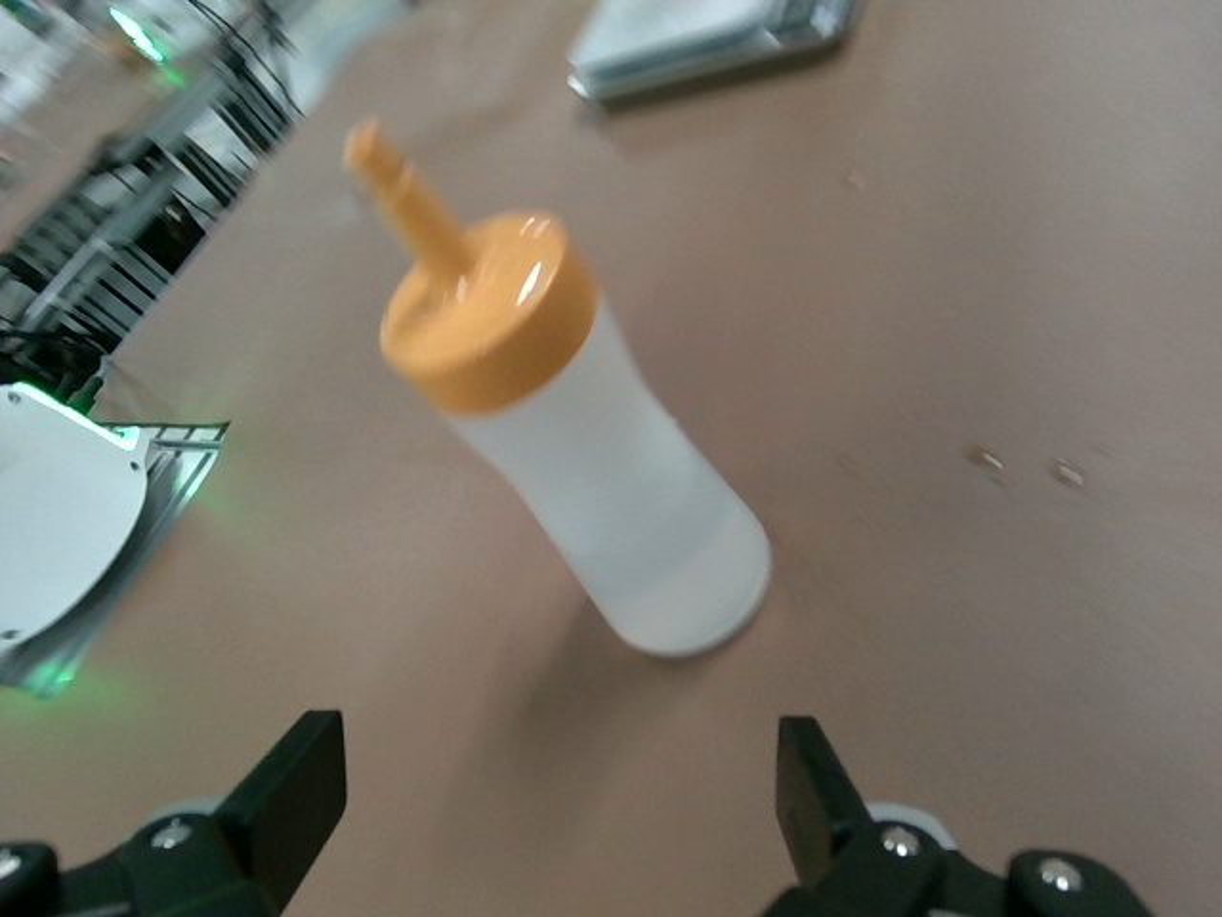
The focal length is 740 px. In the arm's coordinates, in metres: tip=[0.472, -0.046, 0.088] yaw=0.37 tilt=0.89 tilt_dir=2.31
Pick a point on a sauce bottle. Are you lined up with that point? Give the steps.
Sauce bottle: at (631, 480)
Going straight down, the gripper lands at: (713, 833)
Error right in the picture: about 0.021 m, after correcting for the viewing angle (in raw pixels, the point is left of the landing spot)
Error up in the picture: about 0.055 m
Picture right, in the arm's axes = (cos(yaw), sin(yaw)) = (cos(0.37), sin(0.37)) = (0.932, 0.362)
Picture up, in the arm's axes = (-sin(yaw), cos(yaw)) = (-0.362, 0.932)
Move = error right * picture right + error up * picture up = 0.021 * (0.932, 0.362) + 0.055 * (-0.362, 0.932) = (0.000, 0.059) m
Target = tip + move = (0.472, -0.046) + (0.000, 0.059) = (0.472, 0.013) m
Distance to move = sqrt(0.000^2 + 0.059^2) = 0.059 m
Lined up (within 0.02 m)? 0.059 >= 0.02, so no
